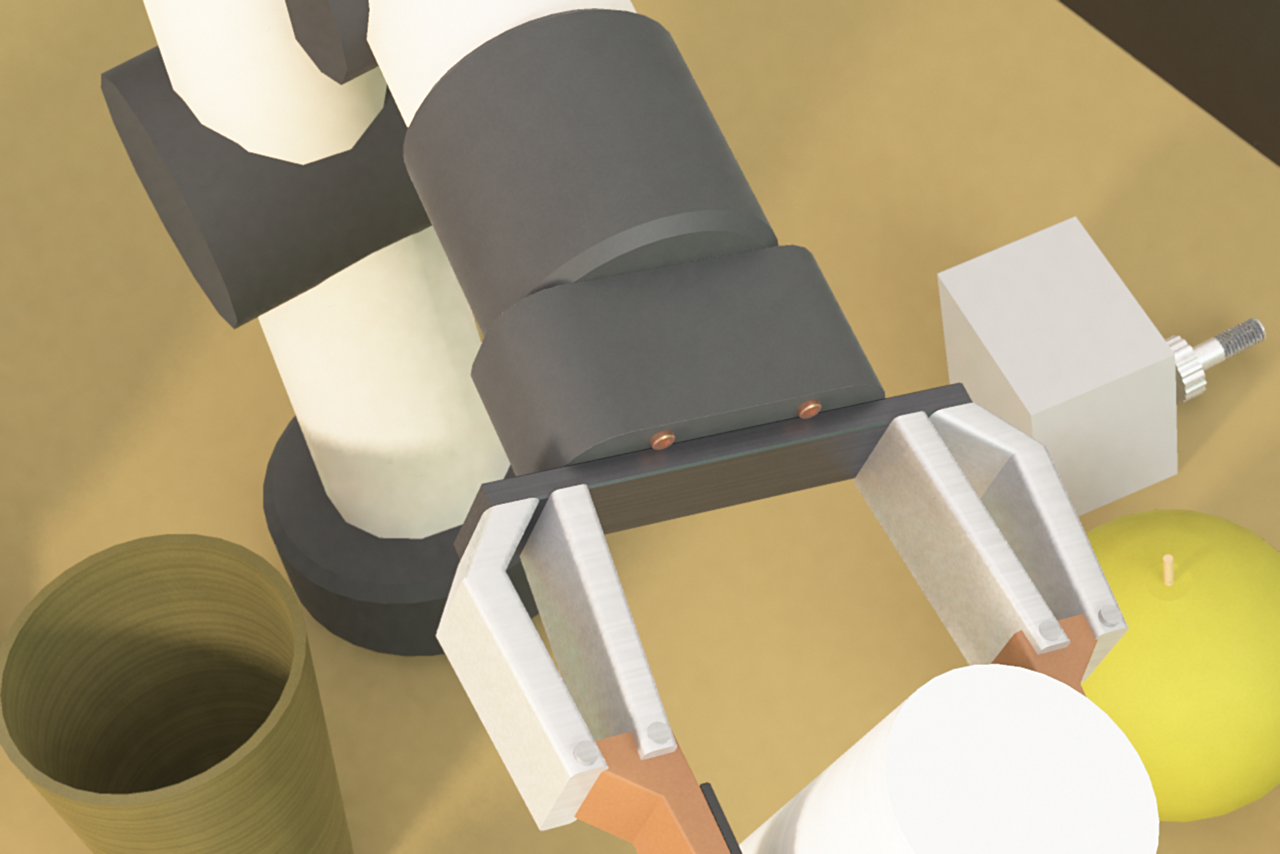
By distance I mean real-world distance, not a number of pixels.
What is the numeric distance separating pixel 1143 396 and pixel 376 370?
0.22 m

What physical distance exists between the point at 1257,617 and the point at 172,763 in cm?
30.2

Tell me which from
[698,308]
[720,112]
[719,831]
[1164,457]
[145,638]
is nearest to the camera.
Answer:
[719,831]

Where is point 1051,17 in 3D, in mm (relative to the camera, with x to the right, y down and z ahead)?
(139, -138, 1000)

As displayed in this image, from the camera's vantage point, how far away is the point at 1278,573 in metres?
0.77

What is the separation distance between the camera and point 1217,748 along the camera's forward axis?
29.58 inches

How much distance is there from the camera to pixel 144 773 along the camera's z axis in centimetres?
82.4

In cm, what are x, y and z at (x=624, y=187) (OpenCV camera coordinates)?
(-0.3, -4.8, 59.4)

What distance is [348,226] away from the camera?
2.446 feet

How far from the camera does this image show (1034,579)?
0.61 m

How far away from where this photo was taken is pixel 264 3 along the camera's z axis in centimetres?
68.0

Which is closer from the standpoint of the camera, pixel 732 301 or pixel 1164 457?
pixel 732 301

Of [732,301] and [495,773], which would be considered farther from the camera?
[495,773]

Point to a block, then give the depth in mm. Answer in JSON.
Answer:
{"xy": [1065, 360], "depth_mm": 837}

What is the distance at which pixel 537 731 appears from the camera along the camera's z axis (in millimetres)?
544

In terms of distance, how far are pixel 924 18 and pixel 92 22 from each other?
302 millimetres

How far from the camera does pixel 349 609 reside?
0.86 metres

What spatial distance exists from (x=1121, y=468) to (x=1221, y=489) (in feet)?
0.10
